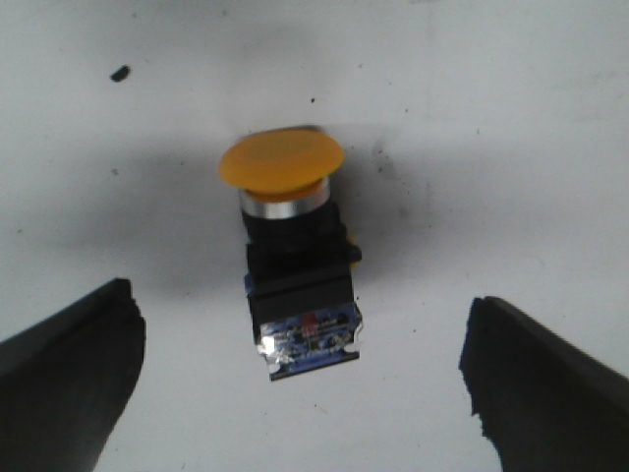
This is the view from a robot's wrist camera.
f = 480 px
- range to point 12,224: 15.4 cm
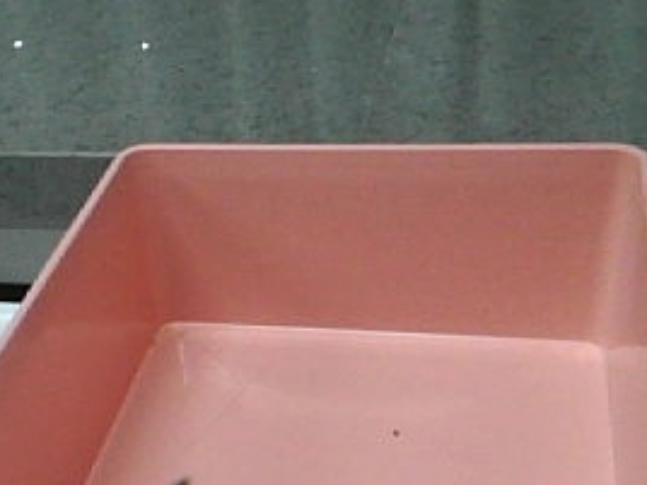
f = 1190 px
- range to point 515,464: 51.8 cm
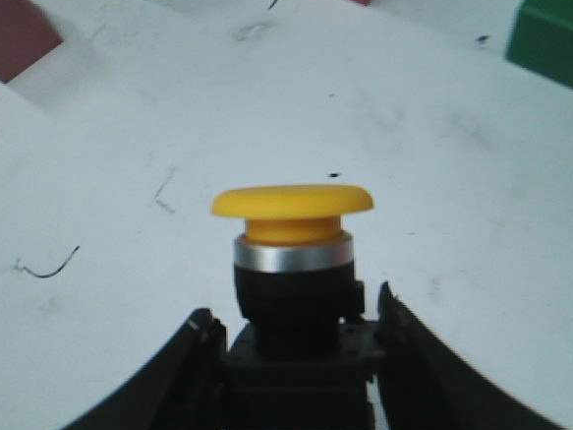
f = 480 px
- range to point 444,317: 27.3 cm
